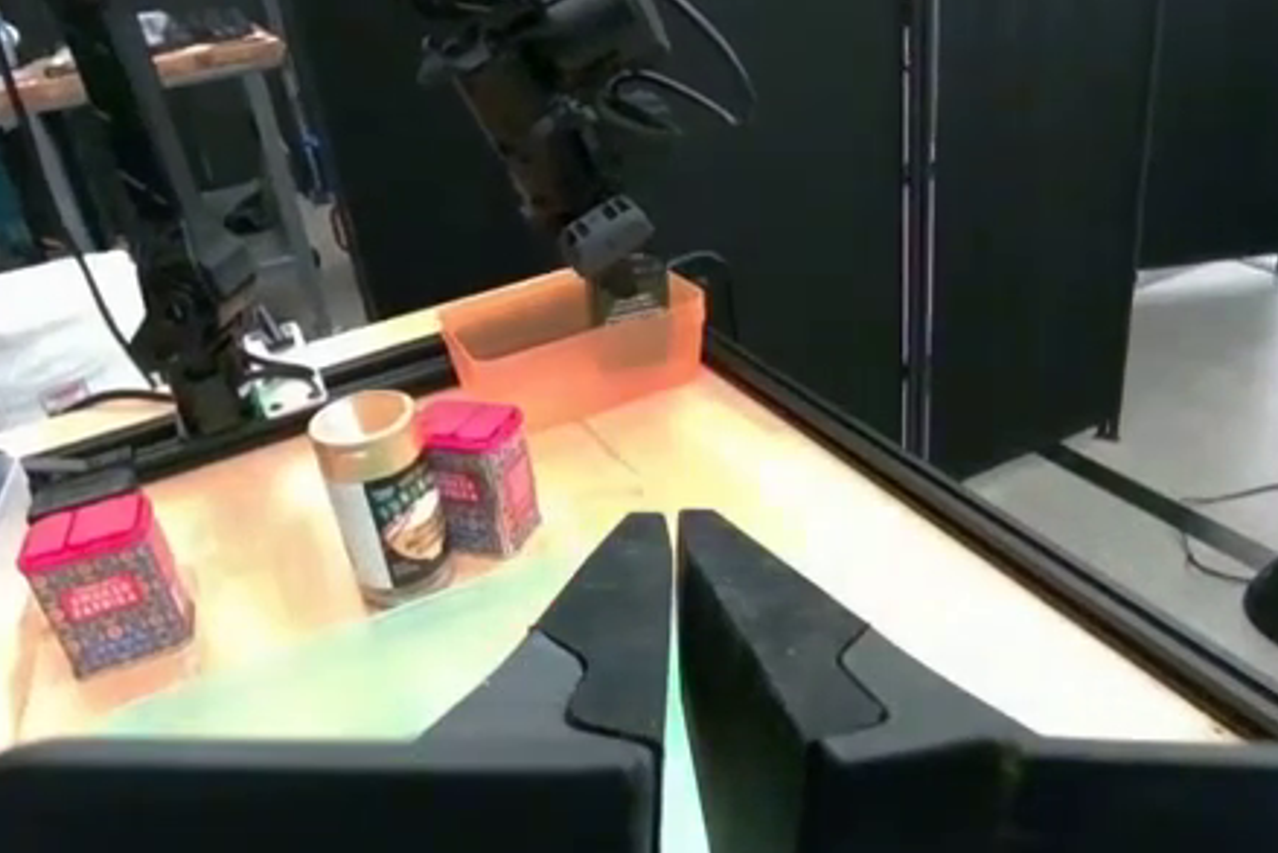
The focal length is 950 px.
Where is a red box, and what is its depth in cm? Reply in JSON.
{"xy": [97, 569], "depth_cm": 49.1}
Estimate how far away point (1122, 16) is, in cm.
156.6
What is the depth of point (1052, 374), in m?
1.847
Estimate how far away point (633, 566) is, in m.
0.088
